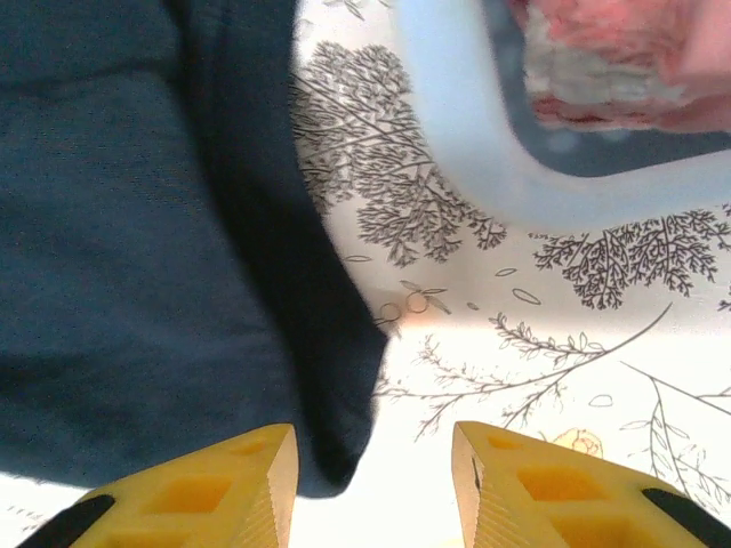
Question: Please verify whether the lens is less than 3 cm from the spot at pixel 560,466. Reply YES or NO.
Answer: NO

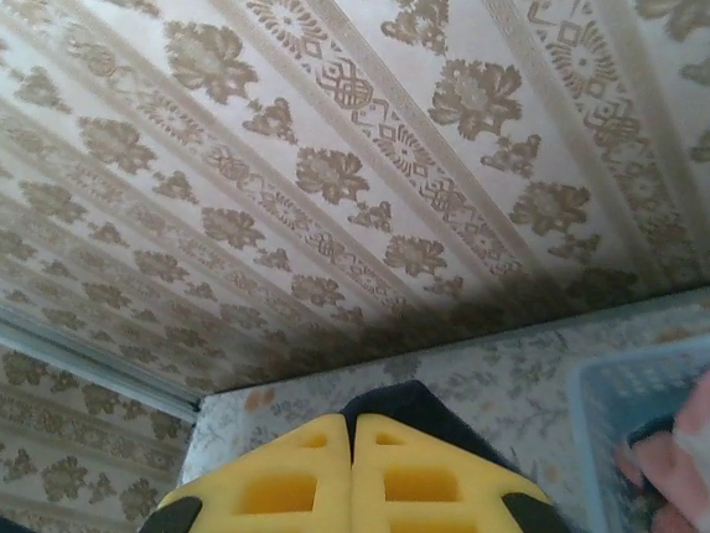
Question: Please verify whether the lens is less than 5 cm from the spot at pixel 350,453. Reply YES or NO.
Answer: NO

